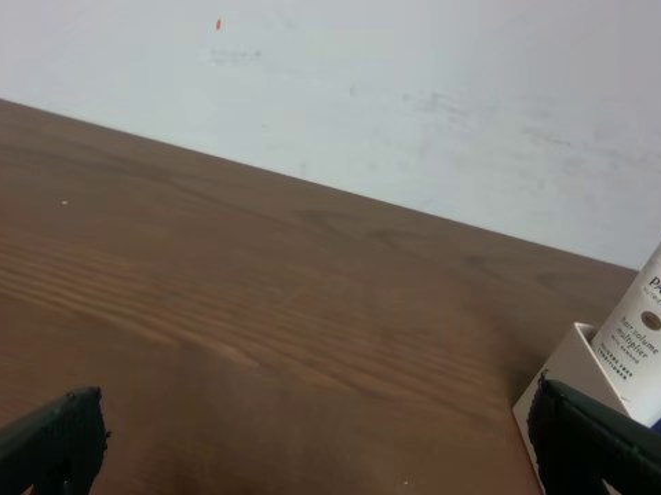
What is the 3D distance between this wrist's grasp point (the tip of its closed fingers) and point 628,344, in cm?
23.3

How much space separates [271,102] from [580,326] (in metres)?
0.436

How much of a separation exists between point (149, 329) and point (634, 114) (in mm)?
579

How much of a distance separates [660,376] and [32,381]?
0.360 metres

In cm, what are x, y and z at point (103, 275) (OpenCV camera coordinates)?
(-18.8, 2.3, 36.1)

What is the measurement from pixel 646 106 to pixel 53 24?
730mm

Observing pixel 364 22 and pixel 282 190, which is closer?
pixel 364 22

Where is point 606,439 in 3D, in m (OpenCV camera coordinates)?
(0.044, 0.031, 0.073)

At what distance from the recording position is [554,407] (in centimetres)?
8.9

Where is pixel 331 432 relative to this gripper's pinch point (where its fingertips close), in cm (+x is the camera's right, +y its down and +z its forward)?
(0.6, 8.7, 19.8)

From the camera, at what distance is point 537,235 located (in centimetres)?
63.0

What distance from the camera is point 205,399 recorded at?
0.946 feet

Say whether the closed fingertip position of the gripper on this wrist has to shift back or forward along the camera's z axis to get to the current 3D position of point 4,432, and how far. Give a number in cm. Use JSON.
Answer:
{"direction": "back", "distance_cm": 2.7}

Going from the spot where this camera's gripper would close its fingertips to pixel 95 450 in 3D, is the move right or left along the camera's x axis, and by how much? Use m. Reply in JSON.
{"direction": "left", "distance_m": 0.042}

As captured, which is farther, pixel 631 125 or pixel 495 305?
pixel 631 125

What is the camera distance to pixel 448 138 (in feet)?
1.882

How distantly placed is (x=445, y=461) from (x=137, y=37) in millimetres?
572

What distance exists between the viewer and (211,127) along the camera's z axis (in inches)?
23.46

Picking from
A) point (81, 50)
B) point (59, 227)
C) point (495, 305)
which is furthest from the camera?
point (81, 50)

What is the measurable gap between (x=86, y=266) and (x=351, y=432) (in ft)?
0.834

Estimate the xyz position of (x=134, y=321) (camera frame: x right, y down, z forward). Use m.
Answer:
(-0.148, 0.056, 0.329)

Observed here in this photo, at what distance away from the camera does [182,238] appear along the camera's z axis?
1.428 feet

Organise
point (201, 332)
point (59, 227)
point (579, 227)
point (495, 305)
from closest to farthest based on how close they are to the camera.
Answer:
point (201, 332), point (59, 227), point (495, 305), point (579, 227)

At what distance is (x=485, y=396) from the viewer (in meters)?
0.357

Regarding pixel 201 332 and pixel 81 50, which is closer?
pixel 201 332

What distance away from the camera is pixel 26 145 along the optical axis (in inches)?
20.19

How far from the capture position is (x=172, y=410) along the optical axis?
0.276 meters
